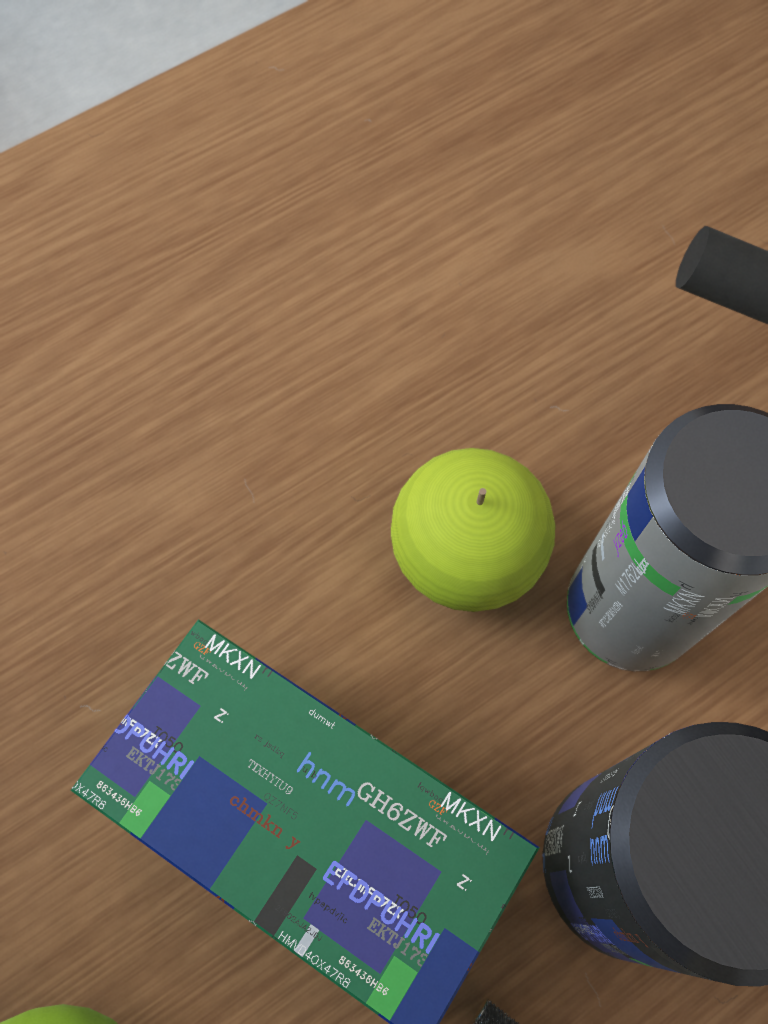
I want to know how far the can at (678, 542) is from point (313, 561). Answer in millimetres. Number only. 175
Estimate the distance from the camera to the can at (678, 542). Answer in millimetres. Number only. 282
Report the depth value at the box at (309, 827). Answer in millimetres. Number only. 310
